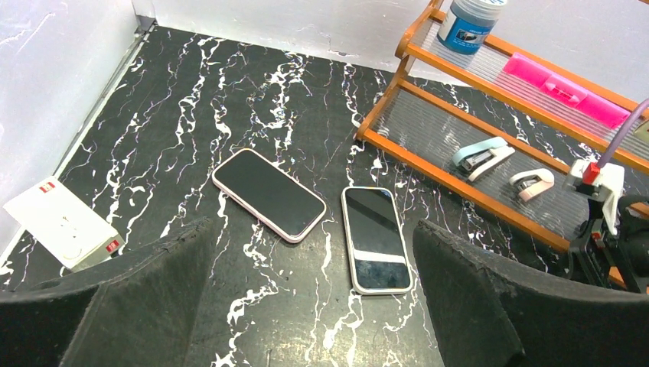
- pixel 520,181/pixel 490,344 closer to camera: Pixel 490,344.
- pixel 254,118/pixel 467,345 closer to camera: Pixel 467,345.
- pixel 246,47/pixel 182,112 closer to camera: Pixel 182,112.
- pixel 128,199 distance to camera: 16.2 inches.
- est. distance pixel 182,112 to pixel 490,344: 20.4 inches.
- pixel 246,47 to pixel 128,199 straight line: 14.6 inches.
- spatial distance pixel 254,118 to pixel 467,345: 18.9 inches.
